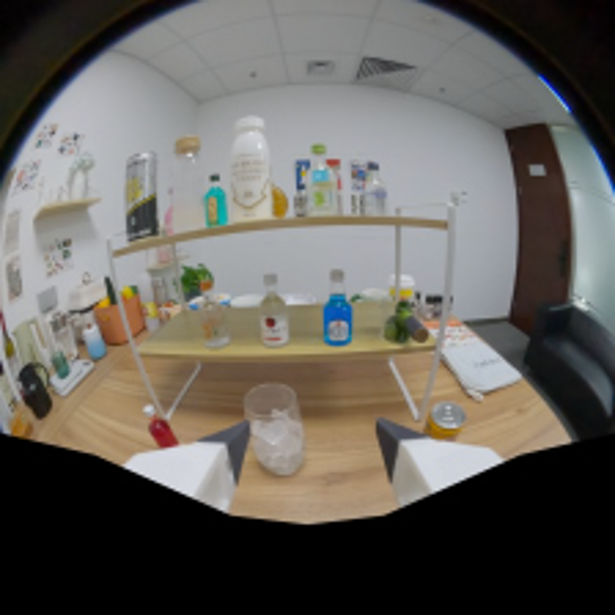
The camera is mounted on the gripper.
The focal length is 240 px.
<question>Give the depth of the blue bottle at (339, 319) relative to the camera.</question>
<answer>~306 mm</answer>
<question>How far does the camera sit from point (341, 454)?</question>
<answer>~316 mm</answer>
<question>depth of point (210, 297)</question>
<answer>~314 mm</answer>
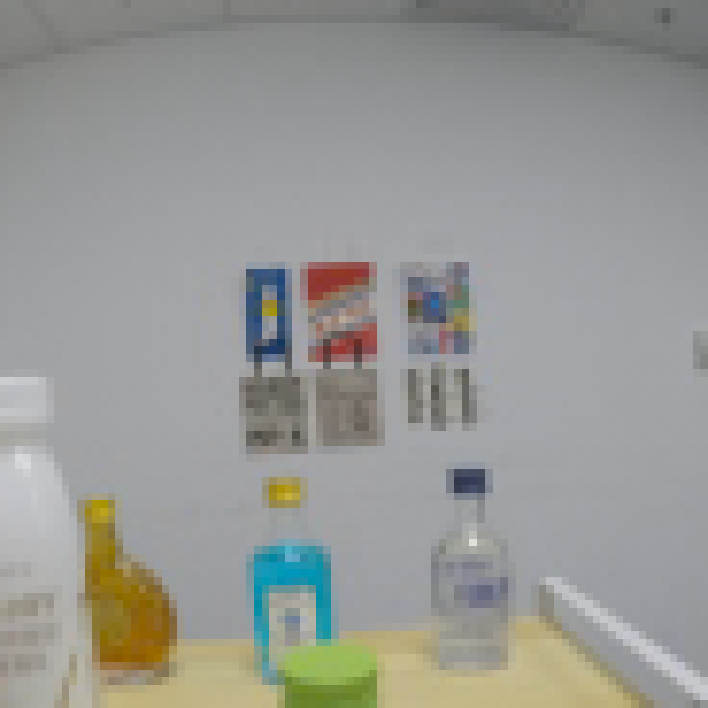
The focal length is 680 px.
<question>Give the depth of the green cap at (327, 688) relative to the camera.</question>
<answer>~98 mm</answer>
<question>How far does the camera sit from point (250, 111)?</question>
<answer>~2096 mm</answer>
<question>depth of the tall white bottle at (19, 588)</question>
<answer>~183 mm</answer>
